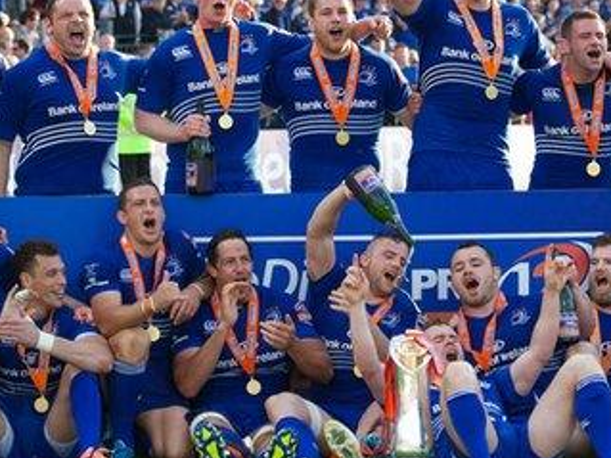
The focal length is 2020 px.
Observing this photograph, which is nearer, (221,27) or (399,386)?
(399,386)

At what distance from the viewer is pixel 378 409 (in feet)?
30.1

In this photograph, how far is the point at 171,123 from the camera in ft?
33.7

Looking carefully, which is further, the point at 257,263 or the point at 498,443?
the point at 257,263

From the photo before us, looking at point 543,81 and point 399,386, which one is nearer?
point 399,386

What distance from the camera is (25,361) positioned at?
30.6 ft

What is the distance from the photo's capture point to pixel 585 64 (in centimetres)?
1023

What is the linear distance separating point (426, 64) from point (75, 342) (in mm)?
2527

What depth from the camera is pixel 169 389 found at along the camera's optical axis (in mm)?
9557

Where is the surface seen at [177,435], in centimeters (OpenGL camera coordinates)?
(-59, -96, -937)

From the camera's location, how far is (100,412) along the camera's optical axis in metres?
9.18

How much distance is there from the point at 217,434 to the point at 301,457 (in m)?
0.39

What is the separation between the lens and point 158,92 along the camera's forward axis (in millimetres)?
10447

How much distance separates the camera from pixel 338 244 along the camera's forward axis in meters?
10.1

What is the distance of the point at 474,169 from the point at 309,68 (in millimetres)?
999

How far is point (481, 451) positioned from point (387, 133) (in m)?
12.4

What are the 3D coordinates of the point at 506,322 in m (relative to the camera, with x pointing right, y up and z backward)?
(0.92, -0.43, -9.22)

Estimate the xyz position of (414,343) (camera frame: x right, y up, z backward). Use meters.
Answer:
(0.46, -0.49, -8.57)

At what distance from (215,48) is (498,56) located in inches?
57.3

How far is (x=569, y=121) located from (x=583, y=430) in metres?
2.10

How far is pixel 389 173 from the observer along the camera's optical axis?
20127mm
